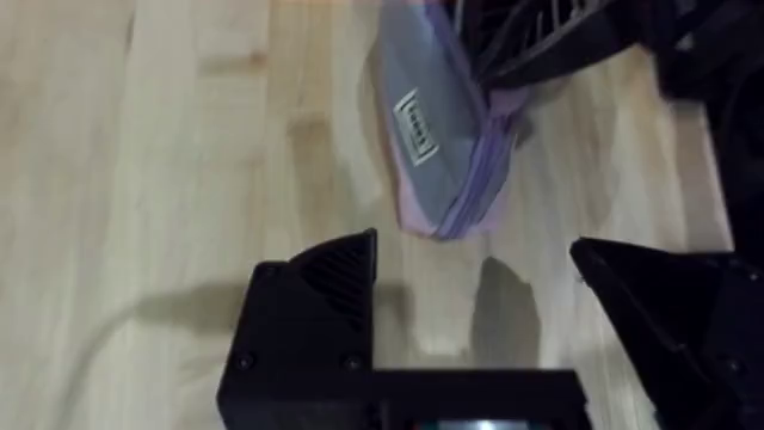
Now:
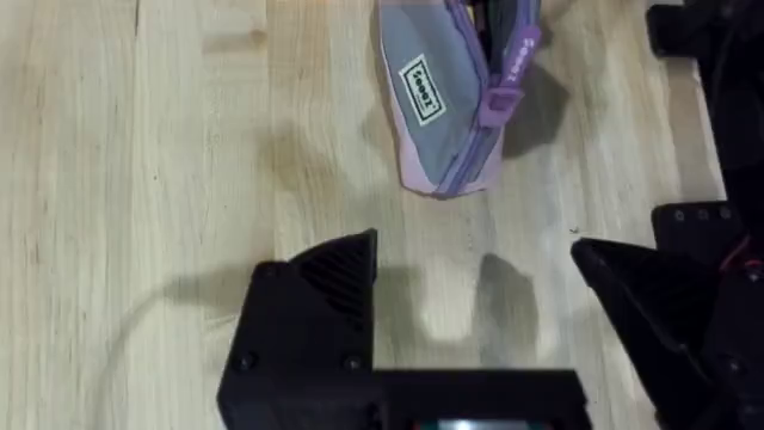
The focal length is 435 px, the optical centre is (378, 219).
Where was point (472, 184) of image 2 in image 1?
[475, 227]
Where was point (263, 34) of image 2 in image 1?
[262, 57]
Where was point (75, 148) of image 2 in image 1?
[52, 171]
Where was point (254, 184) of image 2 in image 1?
[244, 217]
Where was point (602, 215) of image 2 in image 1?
hidden
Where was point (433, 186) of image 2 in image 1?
[433, 227]
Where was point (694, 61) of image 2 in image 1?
[702, 106]
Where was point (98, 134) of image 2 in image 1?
[78, 157]
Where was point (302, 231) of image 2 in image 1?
hidden
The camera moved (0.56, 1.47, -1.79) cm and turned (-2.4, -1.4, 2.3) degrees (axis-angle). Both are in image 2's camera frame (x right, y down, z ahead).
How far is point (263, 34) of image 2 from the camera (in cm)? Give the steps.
Same point in image 1: (262, 57)
Lens distortion: small
Without the rotation = (262, 57) rotated by (2.4, 1.4, -2.3) degrees = (265, 42)
Disparity in y = 42 − 34 = 8 px, too small to triangulate
Estimated depth ≈ 32.5 cm
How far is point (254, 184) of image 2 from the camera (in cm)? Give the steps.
Same point in image 1: (244, 217)
Lens distortion: small
Without the rotation = (244, 217) rotated by (2.4, 1.4, -2.3) degrees = (255, 204)
Disparity in y = 204 − 184 = 20 px
Pixels from centre = 204 − 219 = -15 px
Depth = (focal length × move down − pixels from centre × move ahead) ÷ disparity = (435 × 1.47 − (-15) × (-1.79)) ÷ 20 = (639.45 − 26.85) ÷ 20 = 612.6 ÷ 20 = 30.6 cm
